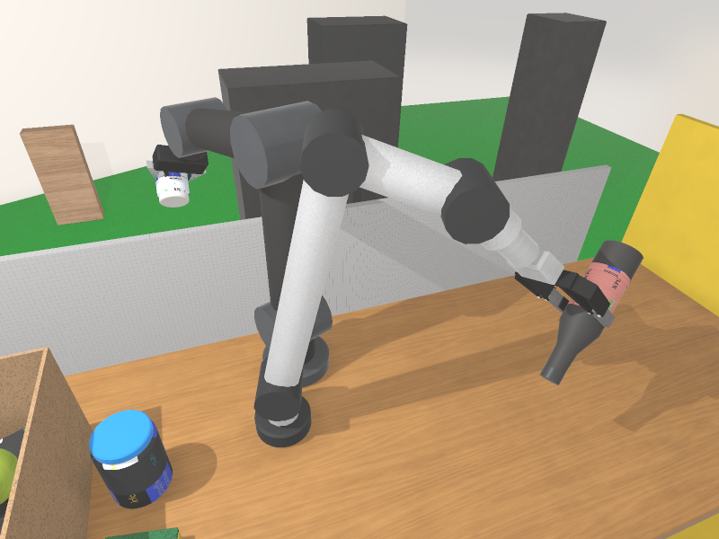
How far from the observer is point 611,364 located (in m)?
0.96

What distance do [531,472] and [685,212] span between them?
0.79m

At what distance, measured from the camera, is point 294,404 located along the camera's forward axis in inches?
28.71

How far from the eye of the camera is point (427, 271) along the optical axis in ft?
4.26

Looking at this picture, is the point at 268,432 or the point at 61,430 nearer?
the point at 61,430

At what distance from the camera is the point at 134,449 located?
2.075 feet

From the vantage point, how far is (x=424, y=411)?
85.3 centimetres

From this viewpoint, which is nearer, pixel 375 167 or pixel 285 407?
pixel 375 167

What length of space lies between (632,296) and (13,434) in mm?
1302

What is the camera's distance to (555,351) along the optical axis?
686 millimetres

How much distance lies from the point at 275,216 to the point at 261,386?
0.27 meters

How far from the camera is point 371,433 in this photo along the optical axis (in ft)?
2.67

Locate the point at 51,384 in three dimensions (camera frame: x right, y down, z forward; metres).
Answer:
(-0.437, 0.163, 0.650)

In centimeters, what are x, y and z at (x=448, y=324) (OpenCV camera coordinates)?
(20.3, 12.6, 104.7)

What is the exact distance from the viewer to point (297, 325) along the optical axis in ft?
2.12

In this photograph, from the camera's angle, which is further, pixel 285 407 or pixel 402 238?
pixel 402 238

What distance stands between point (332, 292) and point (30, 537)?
31.67 inches
